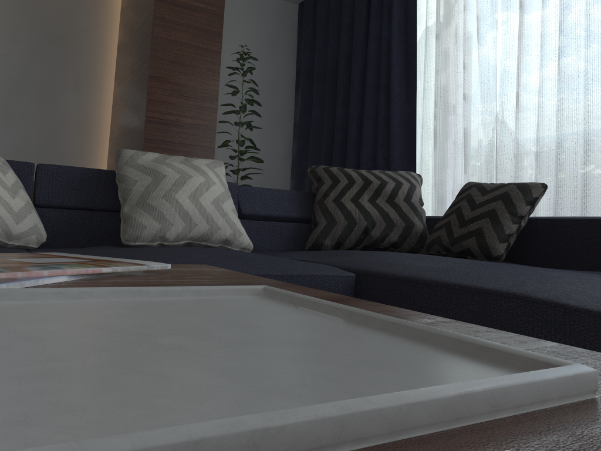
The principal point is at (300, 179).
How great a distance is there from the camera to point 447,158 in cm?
331

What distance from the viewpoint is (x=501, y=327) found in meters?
1.12

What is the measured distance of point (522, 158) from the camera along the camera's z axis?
9.18 feet

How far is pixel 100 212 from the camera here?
1988mm

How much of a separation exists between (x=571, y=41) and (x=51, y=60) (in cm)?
351

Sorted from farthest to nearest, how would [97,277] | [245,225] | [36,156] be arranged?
[36,156] → [245,225] → [97,277]

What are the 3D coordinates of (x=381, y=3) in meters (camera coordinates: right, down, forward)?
(0.61, -1.33, 3.92)

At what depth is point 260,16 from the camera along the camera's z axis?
4.74 m

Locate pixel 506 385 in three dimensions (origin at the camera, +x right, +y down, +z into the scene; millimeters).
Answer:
(75, 76, 190)

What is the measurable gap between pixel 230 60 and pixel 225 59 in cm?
6

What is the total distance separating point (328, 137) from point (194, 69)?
1418 millimetres

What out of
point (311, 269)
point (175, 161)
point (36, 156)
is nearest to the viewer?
point (311, 269)

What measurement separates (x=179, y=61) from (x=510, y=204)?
2.16 metres

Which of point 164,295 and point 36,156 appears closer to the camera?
point 164,295

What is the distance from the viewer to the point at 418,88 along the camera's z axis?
358cm

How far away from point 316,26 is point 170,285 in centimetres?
446

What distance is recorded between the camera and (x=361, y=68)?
4.02 meters

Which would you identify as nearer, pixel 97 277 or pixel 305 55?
pixel 97 277

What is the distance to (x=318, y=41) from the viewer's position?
15.0 feet

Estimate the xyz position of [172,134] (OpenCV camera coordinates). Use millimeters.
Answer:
(-783, -272, 3179)

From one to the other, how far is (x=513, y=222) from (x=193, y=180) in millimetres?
1220

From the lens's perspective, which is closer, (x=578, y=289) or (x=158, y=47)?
(x=578, y=289)

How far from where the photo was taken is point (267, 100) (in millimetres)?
4725
